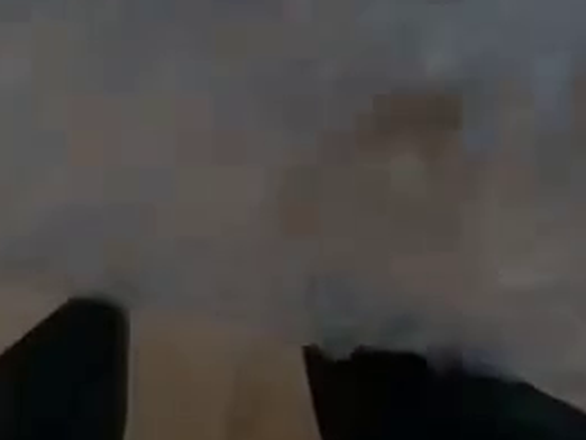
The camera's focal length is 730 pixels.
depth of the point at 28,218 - 15 centimetres
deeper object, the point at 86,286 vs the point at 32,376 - the point at 86,286
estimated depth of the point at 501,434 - 7 centimetres
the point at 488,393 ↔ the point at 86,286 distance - 10 centimetres
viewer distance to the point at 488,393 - 8 centimetres
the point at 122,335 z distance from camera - 9 centimetres
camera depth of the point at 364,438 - 9 centimetres
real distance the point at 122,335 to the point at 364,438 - 3 centimetres
